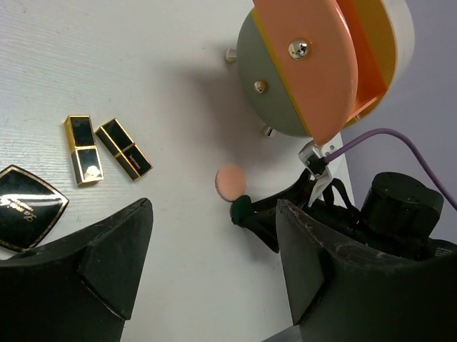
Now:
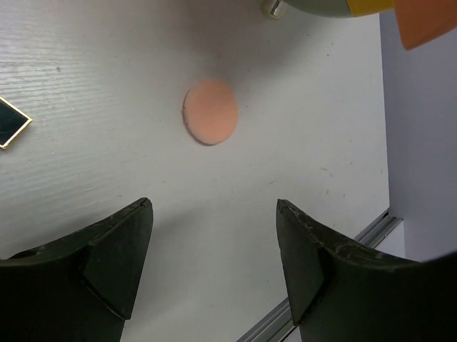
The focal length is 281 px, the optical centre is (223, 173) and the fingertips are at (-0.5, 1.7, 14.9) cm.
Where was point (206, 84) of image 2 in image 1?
[229, 167]
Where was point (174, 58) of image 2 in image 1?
[213, 152]
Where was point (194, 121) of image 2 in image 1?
[221, 186]
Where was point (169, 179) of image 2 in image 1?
[204, 216]
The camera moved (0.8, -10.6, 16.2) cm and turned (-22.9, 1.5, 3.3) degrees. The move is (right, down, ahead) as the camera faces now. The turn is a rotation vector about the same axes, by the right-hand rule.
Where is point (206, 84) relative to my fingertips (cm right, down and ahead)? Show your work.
Same point in image 1: (229, 167)
Lens distortion: small
With the camera's turn undone = (229, 167) rotated by (22.9, -1.5, -3.3) degrees = (218, 47)
Disparity in y = 47 - 84 = -37 px
Pixels from centre = 47 - 173 = -126 px
Depth = (focal length * move down - pixels from centre * move ahead) / disparity = (281 * (-10.6) - (-126) * 16.2) / (-37) = (-2978.6 - (-2041.2)) / (-37) = -937.4 / (-37) = 25.3 cm
Right of the camera = (x - centre x) * depth / focal length = (206 - 223) * 25.3 / 281 = -1.5 cm
Down from the camera = (y - centre y) * depth / focal length = (84 - 173) * 25.3 / 281 = -8.0 cm
From the fingertips = (right, down, depth) - fingertips = (-1.5, -8.0, 25.3) - (-0.5, 1.7, 14.9) = (-1.0, -9.7, 10.4) cm
Is that point where the fingertips would close? no
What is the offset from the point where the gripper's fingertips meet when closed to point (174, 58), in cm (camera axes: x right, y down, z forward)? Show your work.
Same point in image 1: (213, 152)
Lens distortion: small
With the camera's turn undone = (213, 152) rotated by (22.9, -1.5, -3.3) degrees = (199, 30)
Disparity in y = 30 - 58 = -28 px
Pixels from centre = 30 - 173 = -143 px
Depth = (focal length * move down - pixels from centre * move ahead) / disparity = (281 * (-10.6) - (-143) * 16.2) / (-28) = (-2978.6 - (-2316.6)) / (-28) = -662 / (-28) = 23.6 cm
Right of the camera = (x - centre x) * depth / focal length = (174 - 223) * 23.6 / 281 = -4.1 cm
Down from the camera = (y - centre y) * depth / focal length = (58 - 173) * 23.6 / 281 = -9.7 cm
From the fingertips = (right, down, depth) - fingertips = (-4.1, -9.7, 23.6) - (-0.5, 1.7, 14.9) = (-3.6, -11.4, 8.7) cm
Is that point where the fingertips would close? no
